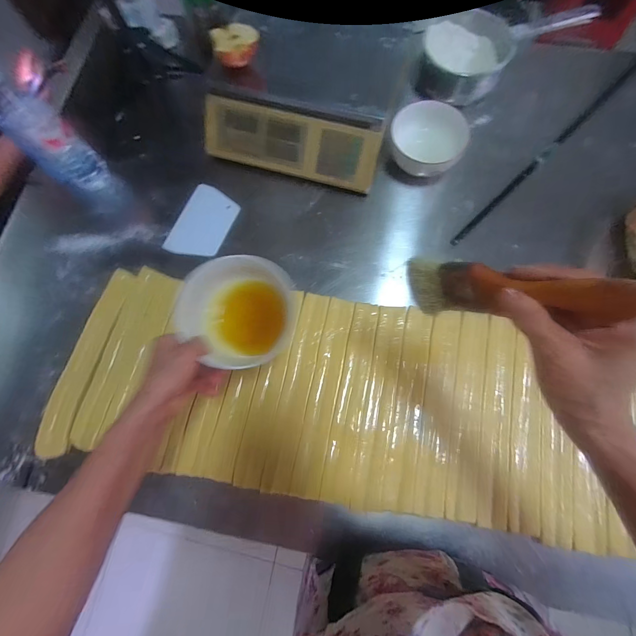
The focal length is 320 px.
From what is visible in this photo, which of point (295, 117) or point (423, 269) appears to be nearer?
point (423, 269)

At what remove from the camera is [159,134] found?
27.96 inches

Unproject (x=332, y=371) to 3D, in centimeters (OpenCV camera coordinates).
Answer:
(2.5, 8.8, 52.6)

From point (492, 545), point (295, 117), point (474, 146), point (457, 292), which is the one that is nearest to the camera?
point (457, 292)

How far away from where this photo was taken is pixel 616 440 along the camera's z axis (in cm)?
20.8

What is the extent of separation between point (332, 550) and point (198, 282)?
1.371ft

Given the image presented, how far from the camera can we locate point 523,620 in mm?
220

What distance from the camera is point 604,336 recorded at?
0.199 metres

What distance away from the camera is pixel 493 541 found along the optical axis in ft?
1.482

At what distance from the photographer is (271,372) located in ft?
1.737

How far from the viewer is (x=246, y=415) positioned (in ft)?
1.675

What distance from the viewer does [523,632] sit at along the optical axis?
0.211 metres

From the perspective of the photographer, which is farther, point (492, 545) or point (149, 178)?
point (149, 178)

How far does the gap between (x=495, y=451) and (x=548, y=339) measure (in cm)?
35.5

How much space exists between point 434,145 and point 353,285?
30.1 centimetres

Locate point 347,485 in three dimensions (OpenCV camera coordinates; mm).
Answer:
(44, 251, 475)

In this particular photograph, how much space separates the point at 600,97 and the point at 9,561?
45.00 inches

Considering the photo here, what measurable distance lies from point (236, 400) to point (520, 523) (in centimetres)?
45.8

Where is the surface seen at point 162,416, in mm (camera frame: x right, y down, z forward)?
(-164, 104, 334)

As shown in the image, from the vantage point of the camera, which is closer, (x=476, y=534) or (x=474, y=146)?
(x=476, y=534)

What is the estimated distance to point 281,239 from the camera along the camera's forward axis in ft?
1.984

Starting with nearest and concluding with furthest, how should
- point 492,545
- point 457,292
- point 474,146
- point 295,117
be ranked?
point 457,292 < point 492,545 < point 295,117 < point 474,146

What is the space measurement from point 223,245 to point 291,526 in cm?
48.7
